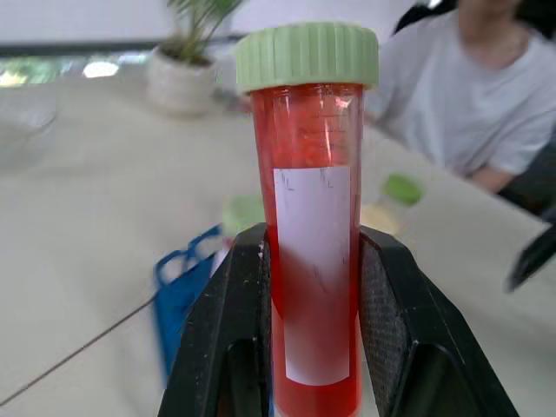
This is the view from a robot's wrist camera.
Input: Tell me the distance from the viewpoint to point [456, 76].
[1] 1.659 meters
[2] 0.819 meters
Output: [2]
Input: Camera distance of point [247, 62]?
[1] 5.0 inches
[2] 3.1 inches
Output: [2]
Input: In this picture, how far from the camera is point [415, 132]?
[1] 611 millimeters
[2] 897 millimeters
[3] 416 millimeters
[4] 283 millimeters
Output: [2]
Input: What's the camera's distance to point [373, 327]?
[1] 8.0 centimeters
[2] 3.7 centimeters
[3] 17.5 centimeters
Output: [1]
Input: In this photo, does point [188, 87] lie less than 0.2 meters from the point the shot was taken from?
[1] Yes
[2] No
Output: [2]
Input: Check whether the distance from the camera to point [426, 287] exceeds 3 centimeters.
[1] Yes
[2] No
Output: [1]
